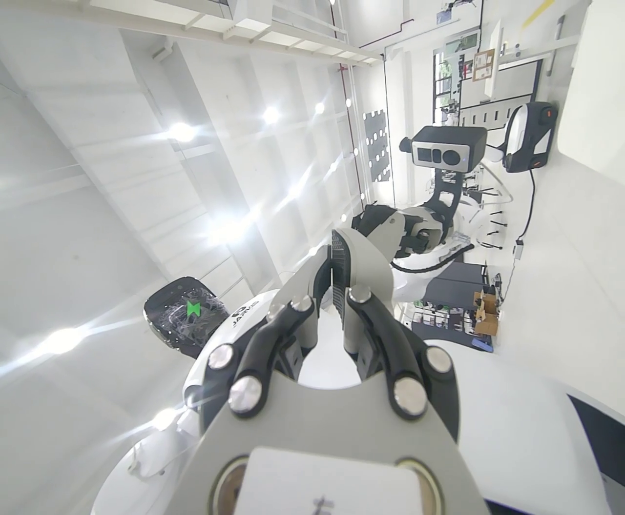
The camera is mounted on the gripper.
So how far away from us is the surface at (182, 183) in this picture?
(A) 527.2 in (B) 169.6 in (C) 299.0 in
(B)

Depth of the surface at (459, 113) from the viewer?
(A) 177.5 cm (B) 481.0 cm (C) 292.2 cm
(C)

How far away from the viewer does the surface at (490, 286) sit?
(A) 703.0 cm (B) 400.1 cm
(B)

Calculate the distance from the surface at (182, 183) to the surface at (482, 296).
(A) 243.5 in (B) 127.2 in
(A)

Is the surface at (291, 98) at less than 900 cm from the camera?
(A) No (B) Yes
(B)

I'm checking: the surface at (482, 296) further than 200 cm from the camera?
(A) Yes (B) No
(A)

